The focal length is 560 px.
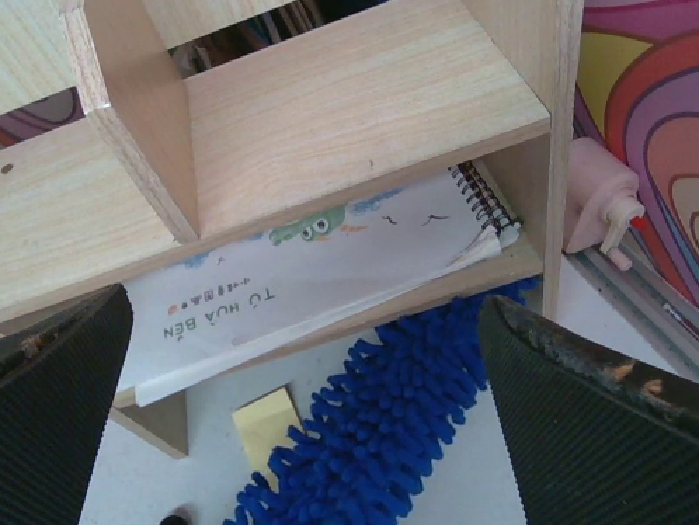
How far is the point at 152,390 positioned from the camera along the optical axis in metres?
0.37

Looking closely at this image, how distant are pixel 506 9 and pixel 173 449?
0.41m

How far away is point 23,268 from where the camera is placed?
29.3 centimetres

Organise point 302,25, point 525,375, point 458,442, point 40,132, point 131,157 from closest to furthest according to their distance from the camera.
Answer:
point 525,375 → point 131,157 → point 458,442 → point 302,25 → point 40,132

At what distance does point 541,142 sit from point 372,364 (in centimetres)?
18.9

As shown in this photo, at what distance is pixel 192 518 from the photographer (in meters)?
0.45

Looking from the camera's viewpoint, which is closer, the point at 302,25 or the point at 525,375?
the point at 525,375

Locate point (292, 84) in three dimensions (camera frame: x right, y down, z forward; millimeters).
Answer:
(-34, -106, 326)

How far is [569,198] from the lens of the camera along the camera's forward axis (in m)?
0.48

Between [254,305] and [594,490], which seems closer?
[594,490]

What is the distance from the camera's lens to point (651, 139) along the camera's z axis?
42.9 cm

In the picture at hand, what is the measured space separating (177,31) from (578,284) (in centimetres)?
38.3

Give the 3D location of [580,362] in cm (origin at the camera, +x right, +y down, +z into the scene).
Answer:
(4.0, 1.7, 10.1)

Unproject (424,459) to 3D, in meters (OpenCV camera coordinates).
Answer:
(0.048, 0.128, 0.371)

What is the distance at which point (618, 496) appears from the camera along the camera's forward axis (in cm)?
8.8

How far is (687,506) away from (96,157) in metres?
0.34

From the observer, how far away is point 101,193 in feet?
1.03

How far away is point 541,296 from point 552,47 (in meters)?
0.20

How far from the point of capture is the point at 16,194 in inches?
13.13

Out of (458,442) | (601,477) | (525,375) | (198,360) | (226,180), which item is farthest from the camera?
(458,442)

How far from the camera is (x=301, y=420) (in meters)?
0.47

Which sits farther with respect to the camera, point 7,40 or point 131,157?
point 7,40

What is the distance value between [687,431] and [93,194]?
315 millimetres
